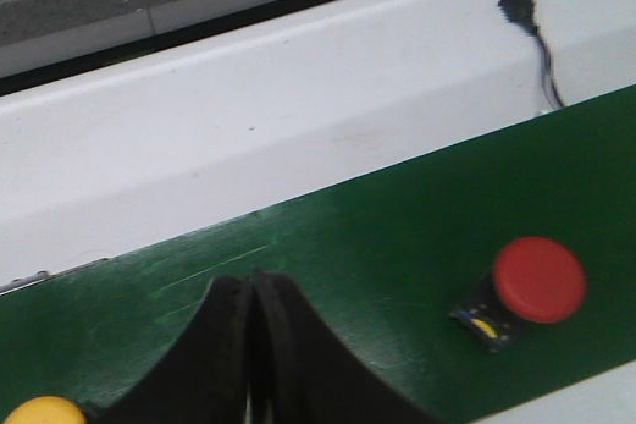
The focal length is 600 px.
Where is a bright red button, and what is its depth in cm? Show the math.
Position in the image: (537, 274)
Opposite edges: (539, 237), (539, 321)
Span in pixels = 321 - 237 = 84 px
Real span ≈ 3.9 cm
Depth = focal length · real span / span in pixels = 600 · 3.9 / 84 = 27.9 cm
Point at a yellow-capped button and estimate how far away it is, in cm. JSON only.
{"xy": [44, 420], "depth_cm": 26.5}
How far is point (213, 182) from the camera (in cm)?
43.4
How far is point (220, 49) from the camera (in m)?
0.49
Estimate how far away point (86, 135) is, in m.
0.46
